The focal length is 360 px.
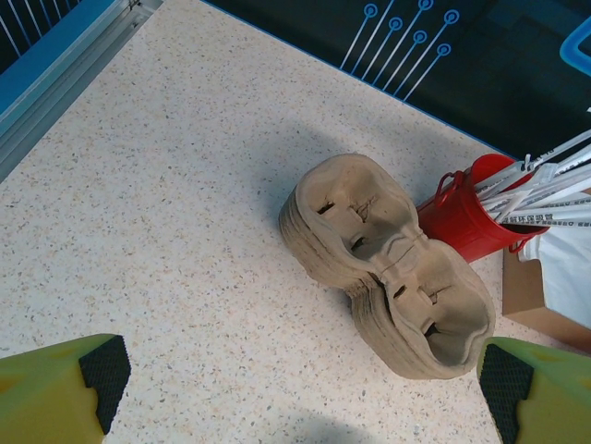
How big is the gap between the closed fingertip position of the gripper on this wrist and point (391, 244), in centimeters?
23.5

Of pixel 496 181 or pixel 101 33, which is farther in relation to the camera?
pixel 101 33

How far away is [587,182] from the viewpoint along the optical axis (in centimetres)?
33.4

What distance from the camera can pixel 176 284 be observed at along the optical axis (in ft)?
1.116

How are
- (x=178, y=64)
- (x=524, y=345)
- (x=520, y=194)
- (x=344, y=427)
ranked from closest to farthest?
(x=524, y=345)
(x=520, y=194)
(x=344, y=427)
(x=178, y=64)

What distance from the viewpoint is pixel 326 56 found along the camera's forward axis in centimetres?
53.9

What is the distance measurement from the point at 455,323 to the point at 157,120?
1.234 feet

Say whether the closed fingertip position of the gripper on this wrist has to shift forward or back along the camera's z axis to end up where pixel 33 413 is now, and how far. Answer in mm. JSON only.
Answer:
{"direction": "back", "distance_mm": 29}

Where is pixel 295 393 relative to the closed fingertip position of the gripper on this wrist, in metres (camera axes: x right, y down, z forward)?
(-0.002, 0.125, 0.239)

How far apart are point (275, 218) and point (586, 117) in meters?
0.460

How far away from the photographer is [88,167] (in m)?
0.360

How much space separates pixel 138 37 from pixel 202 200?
0.237 meters

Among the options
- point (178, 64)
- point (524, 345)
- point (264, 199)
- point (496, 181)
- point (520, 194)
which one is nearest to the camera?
point (524, 345)

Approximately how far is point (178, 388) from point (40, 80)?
35.8 cm

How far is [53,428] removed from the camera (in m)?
0.068

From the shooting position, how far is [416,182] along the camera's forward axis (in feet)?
1.579

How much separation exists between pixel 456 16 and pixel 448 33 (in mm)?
23

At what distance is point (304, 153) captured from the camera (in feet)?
1.463

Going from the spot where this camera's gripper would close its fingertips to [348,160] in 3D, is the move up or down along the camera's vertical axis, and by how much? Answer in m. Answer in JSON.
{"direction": "up", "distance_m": 0.092}

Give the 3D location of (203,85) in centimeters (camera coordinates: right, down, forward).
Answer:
(-11.4, -16.8, 44.3)

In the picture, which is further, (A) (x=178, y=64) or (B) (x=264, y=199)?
(A) (x=178, y=64)

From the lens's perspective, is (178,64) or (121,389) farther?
(178,64)

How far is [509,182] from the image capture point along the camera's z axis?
29.1cm

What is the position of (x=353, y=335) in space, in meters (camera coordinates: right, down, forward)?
(0.060, 0.117, 0.371)

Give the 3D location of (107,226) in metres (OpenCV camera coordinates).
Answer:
(-0.180, 0.004, 0.343)

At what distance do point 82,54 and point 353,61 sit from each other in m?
0.358

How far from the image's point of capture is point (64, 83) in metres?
0.399
